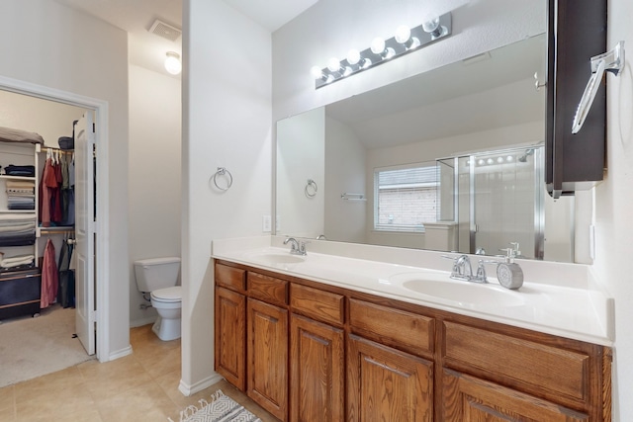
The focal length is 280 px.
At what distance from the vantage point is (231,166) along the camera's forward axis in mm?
2096

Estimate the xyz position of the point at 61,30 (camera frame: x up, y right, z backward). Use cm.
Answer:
(134, -188, -209)

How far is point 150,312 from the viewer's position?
3.08m

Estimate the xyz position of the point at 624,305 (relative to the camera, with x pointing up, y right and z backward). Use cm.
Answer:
(-20, 65, -59)

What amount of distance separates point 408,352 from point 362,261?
74 cm

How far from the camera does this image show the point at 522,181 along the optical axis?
128 centimetres

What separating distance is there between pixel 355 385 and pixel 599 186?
1125 millimetres

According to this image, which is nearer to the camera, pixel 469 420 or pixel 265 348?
pixel 469 420

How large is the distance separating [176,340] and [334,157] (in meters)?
2.25

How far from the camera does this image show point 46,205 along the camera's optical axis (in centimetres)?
323

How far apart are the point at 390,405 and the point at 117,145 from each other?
2.64 metres

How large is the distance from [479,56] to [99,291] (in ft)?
9.92

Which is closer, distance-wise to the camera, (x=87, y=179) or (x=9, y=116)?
(x=87, y=179)

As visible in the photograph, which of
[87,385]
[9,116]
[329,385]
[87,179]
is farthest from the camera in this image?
[9,116]

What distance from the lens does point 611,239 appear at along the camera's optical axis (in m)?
0.72

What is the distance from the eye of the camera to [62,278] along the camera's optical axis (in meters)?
3.36

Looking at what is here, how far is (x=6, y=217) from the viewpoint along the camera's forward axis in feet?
10.1

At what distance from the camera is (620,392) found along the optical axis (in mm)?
619

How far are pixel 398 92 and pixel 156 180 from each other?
2.72 meters

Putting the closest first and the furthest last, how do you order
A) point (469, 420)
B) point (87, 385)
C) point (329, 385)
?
point (469, 420)
point (329, 385)
point (87, 385)

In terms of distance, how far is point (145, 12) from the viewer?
2.17 m

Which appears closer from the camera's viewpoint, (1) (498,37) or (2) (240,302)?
(1) (498,37)

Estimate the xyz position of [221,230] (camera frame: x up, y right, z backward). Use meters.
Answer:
(-0.14, -0.69, -2.04)
